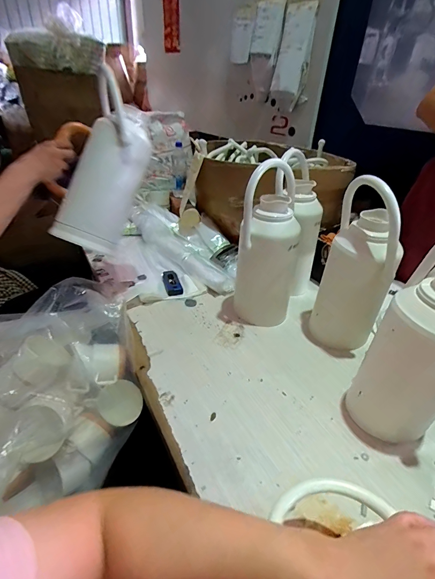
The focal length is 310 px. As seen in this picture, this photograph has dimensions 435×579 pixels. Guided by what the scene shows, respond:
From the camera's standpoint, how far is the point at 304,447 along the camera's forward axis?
0.63m

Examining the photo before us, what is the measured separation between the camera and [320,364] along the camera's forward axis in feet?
2.66

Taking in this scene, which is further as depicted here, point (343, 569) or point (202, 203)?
point (202, 203)

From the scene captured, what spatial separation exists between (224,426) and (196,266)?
610mm

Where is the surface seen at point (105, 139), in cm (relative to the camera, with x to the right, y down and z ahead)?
(-29.0, -38.8, 80.7)

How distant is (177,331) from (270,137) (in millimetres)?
1996

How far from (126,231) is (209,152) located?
19.76 inches

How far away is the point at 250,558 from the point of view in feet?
0.89

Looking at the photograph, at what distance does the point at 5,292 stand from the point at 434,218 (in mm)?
1484

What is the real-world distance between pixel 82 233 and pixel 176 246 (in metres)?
0.57

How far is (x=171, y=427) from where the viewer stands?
637 mm

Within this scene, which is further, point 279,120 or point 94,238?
point 279,120

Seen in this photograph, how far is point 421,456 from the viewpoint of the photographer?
2.024 feet

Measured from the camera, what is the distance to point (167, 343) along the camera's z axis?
85.9 cm

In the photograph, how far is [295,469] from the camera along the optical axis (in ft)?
1.93

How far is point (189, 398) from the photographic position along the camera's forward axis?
701mm

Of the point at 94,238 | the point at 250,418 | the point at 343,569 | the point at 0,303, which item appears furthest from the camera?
the point at 0,303

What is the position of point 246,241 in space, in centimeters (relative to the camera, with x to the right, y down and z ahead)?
(7.3, -12.0, 77.8)

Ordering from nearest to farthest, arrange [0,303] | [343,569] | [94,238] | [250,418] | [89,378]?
[343,569], [250,418], [89,378], [94,238], [0,303]

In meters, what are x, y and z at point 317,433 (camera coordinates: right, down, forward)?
(0.210, 0.300, 0.653)

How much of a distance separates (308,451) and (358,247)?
0.45 meters

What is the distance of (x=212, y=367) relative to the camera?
78.8 centimetres

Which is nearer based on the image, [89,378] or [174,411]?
[174,411]
